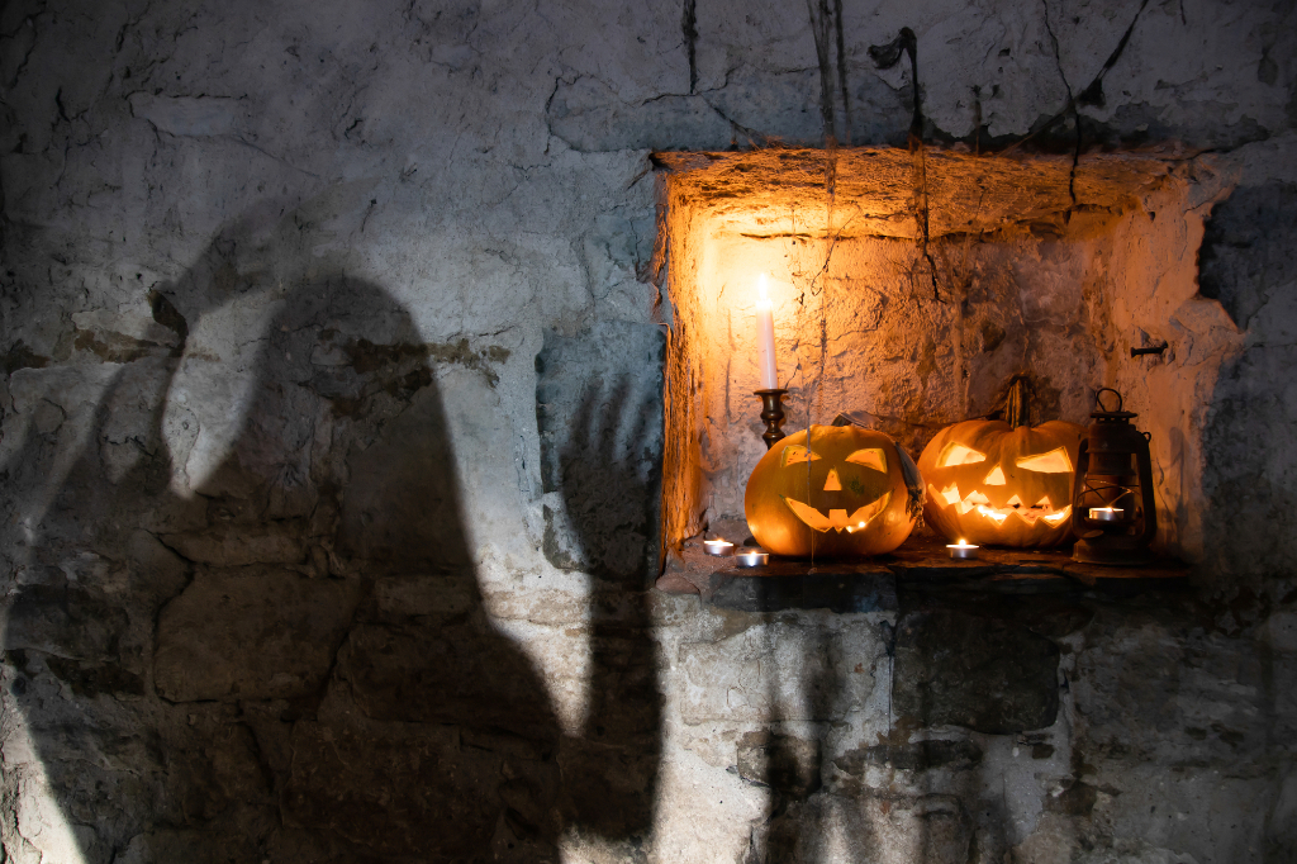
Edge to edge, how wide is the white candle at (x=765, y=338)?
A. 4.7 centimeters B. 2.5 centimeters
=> B. 2.5 centimeters
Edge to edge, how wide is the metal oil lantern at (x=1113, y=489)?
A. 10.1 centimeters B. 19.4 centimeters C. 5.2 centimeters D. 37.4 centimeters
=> A. 10.1 centimeters
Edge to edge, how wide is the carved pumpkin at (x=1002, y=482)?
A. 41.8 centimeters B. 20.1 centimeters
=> B. 20.1 centimeters
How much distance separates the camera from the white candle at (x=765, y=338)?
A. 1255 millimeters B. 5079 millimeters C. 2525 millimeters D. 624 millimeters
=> A. 1255 millimeters
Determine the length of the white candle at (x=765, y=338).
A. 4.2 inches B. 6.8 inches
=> B. 6.8 inches
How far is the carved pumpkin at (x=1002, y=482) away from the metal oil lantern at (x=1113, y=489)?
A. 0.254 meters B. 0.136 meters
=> B. 0.136 meters
